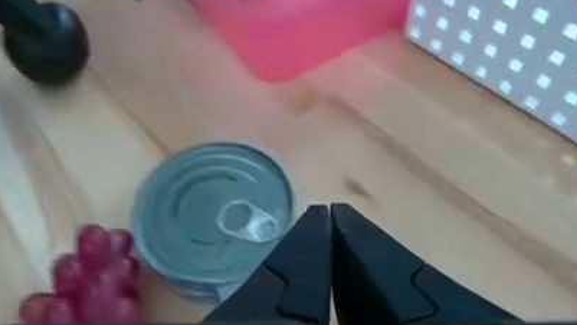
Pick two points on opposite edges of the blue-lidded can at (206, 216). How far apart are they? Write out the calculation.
Real size ≈ 8.4 cm
Edge pixels: (158, 272), (263, 152)
Apparent size = √((263 − 158)² + (272 − 152)²) = 159 px
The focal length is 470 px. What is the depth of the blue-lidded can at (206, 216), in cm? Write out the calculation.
Distance = focal length × real size ÷ apparent size = 470 × 8.4 ÷ 159 = 24.8 cm
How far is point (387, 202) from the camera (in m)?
0.285
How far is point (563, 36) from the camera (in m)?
0.273
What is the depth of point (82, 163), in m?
0.306
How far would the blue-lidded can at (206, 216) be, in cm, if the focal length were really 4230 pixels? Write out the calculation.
Distance = focal length × real size ÷ apparent size = 4230 × 8.4 ÷ 159 = 223.5 cm
